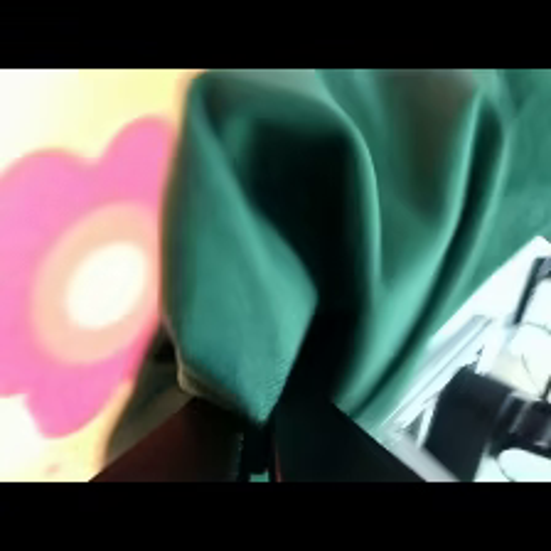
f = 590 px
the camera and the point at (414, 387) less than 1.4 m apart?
yes
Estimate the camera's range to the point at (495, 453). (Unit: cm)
roughly 70.2 cm
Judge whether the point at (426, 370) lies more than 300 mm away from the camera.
yes
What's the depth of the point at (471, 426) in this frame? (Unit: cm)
roughly 70.0 cm
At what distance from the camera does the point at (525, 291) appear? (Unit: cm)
roughly 107.8 cm
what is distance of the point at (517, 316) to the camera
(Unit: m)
roughly 1.110 m
